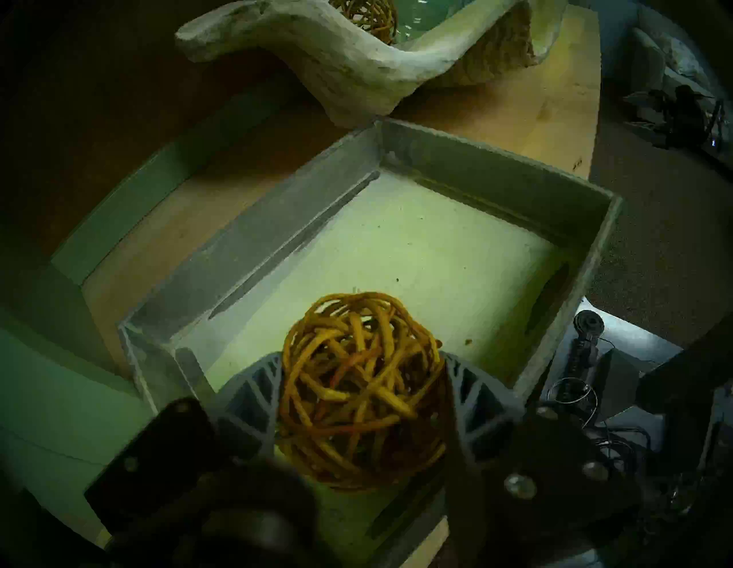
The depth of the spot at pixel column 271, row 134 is 0.371 m.
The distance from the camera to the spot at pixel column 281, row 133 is 0.368 m.
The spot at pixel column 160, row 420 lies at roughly 0.066 m from the camera.
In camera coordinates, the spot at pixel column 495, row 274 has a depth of 0.187 m.
